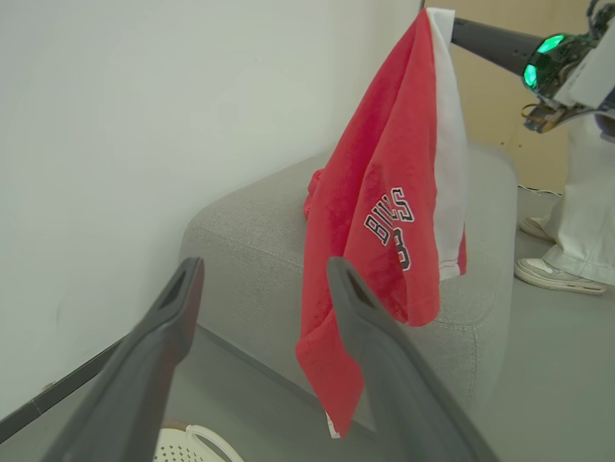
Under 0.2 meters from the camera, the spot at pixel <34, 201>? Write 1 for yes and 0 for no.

0

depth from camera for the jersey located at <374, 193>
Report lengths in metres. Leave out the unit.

0.229

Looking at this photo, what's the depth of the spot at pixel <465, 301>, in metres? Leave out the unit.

0.404

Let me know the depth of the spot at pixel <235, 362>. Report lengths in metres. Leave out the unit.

0.683

